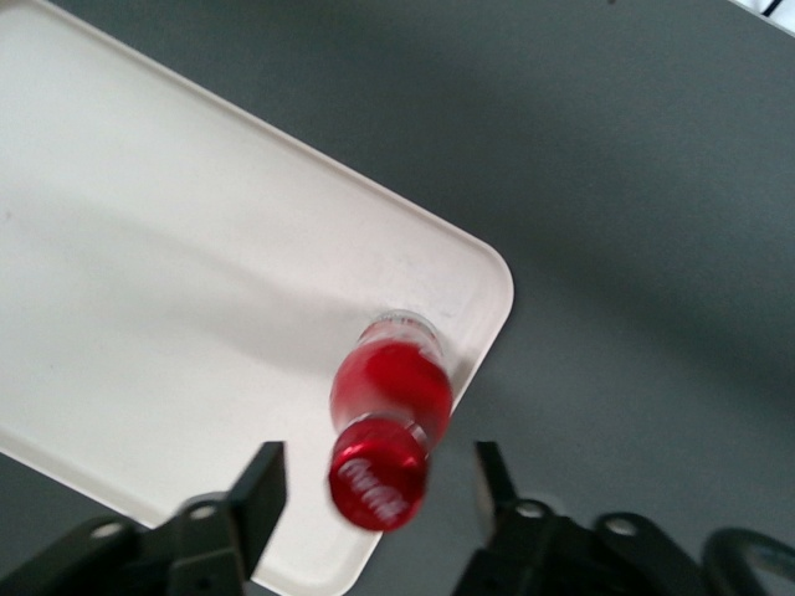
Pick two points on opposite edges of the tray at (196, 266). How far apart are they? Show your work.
Physical size ~ 27.3 cm
Opposite edges: (73, 487), (271, 127)
Size in pixels = sqrt((271 - 73)**2 + (487 - 127)**2) = 411 px
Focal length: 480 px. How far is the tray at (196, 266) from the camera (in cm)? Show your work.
Depth = focal length * physical size / size in pixels = 480 * 27.3 / 411 = 31.9 cm
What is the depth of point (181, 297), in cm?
30.8
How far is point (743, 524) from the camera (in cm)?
32.7
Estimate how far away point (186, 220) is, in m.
0.304
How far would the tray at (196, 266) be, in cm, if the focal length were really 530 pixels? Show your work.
Depth = focal length * physical size / size in pixels = 530 * 27.3 / 411 = 35.2 cm
